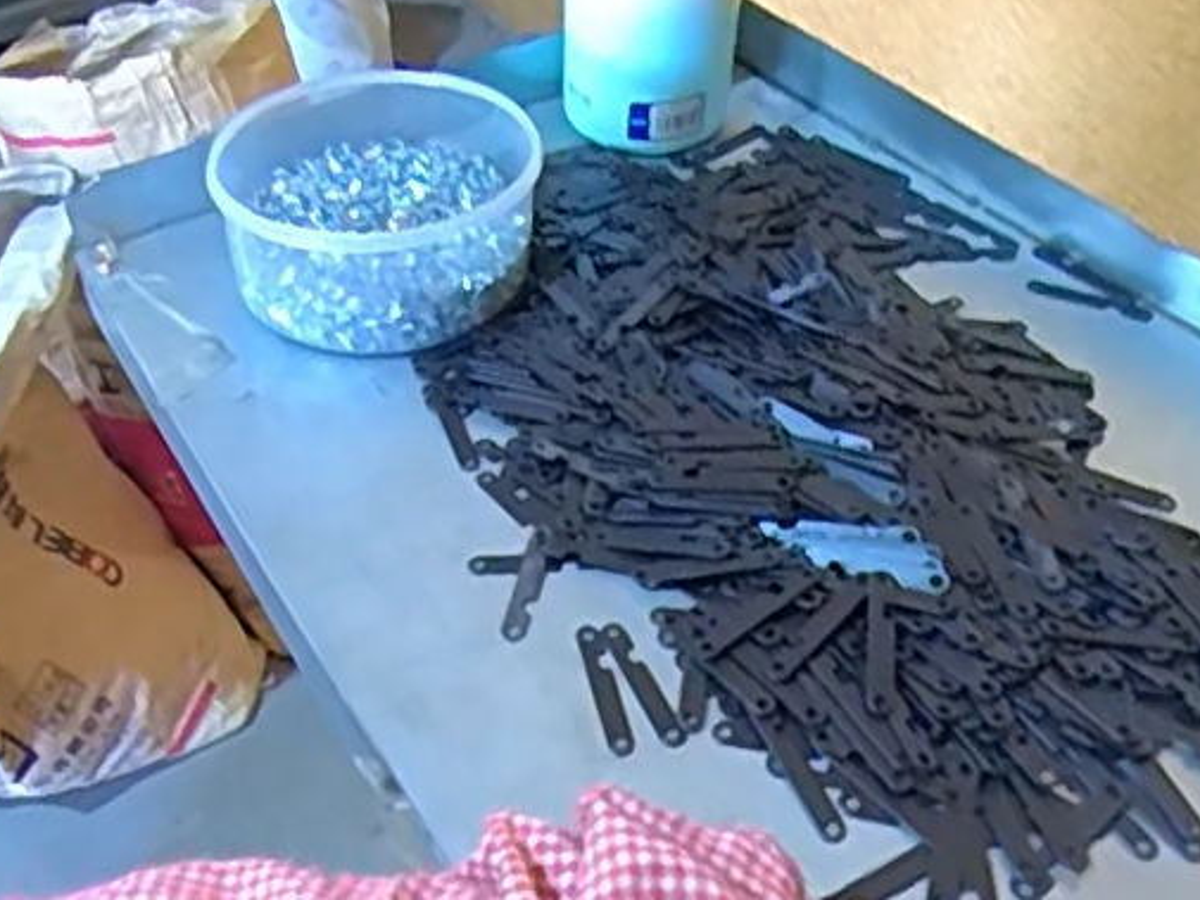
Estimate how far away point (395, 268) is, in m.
0.608
